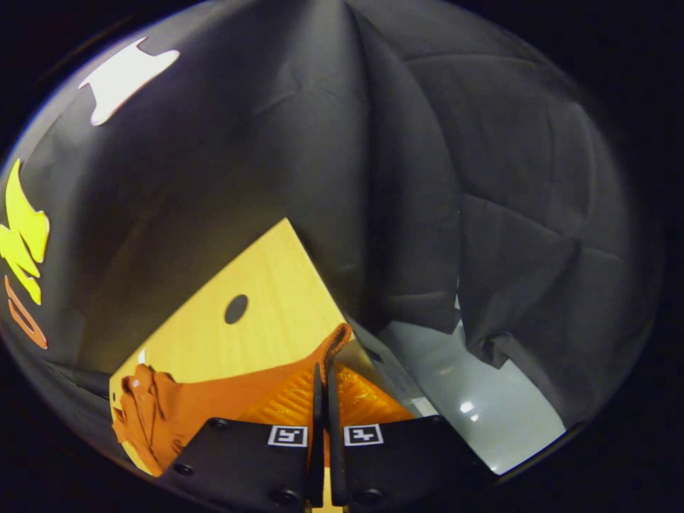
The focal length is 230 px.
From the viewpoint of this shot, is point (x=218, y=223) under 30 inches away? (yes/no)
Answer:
Yes.
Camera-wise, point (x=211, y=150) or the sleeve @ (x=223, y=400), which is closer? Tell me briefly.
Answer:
The sleeve @ (x=223, y=400), I think.
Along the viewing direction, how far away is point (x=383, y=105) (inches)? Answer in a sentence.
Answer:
I'd say 12.3 inches.
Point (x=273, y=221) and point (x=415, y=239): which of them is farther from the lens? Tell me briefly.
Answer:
Point (x=415, y=239), I'd say.
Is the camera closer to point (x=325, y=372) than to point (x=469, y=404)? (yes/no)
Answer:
Yes.
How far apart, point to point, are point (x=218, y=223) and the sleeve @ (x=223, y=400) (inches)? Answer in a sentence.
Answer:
It comes to 12.8 inches.
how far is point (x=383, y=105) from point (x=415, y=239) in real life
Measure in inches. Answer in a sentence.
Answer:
It comes to 14.5 inches.
